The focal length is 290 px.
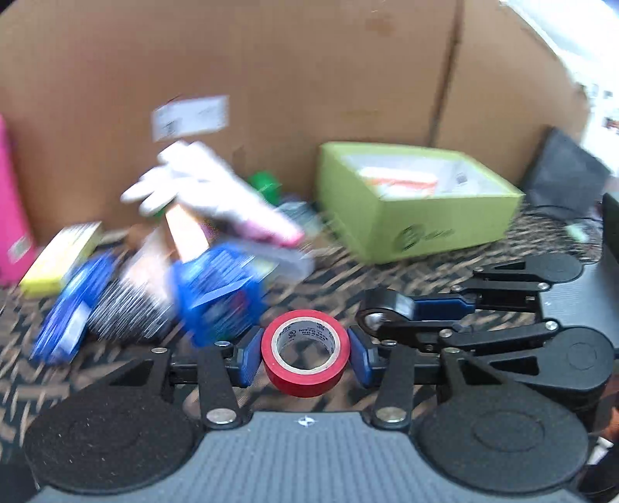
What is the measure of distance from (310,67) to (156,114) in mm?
191

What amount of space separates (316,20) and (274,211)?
0.798 feet

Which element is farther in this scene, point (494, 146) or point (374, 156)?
point (494, 146)

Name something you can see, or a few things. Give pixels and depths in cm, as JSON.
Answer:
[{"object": "cloth", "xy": [341, 282], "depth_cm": 29.6}, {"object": "red tape roll", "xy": [305, 352], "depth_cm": 22.0}, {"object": "green box", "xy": [418, 216], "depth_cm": 29.2}, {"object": "blue packet", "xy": [220, 293], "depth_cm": 17.5}, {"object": "tall cardboard wall", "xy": [270, 69], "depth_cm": 28.2}, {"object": "white glove", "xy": [201, 185], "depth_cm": 26.3}]

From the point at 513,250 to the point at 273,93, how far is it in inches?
17.49

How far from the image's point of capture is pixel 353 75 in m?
0.319

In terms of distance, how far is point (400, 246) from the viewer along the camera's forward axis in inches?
12.35

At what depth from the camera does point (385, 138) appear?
1.326ft

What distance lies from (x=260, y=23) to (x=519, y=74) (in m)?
0.532

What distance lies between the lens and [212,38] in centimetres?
23.2

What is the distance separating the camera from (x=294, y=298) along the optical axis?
272 mm

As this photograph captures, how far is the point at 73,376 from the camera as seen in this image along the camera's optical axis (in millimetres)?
164

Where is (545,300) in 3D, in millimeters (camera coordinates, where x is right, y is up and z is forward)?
(151, -26, 133)

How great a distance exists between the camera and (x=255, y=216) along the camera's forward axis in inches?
10.90

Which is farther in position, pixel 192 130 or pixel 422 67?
pixel 422 67

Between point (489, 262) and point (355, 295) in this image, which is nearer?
point (355, 295)

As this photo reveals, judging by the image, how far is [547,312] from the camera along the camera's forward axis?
0.412 feet

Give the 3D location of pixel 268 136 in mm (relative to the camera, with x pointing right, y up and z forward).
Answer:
(-48, 156, 337)
